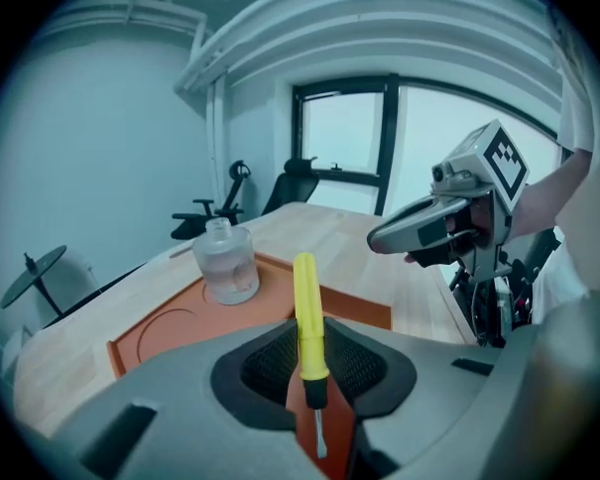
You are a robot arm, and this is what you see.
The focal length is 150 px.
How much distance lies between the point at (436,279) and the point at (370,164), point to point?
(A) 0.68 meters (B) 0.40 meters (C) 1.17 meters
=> C
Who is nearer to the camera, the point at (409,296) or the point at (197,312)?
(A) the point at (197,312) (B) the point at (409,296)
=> A
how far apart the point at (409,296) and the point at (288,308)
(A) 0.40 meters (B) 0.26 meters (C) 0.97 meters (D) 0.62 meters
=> B
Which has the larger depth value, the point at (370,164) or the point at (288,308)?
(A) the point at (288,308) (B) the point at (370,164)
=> B
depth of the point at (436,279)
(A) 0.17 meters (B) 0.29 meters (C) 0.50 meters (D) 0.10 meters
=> B
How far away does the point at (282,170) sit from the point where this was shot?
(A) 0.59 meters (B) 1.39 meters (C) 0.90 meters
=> B
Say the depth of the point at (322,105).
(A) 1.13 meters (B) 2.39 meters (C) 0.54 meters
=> A
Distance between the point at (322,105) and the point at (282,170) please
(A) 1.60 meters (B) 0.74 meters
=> B
